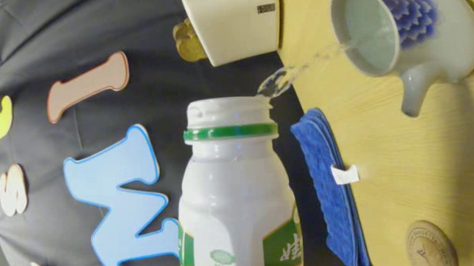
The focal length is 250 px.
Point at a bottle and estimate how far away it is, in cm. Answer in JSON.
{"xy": [238, 213], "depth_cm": 9.0}
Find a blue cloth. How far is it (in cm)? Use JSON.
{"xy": [311, 130], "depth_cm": 45.0}
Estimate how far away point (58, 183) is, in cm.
57.4
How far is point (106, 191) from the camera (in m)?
0.58
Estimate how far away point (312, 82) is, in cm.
41.3
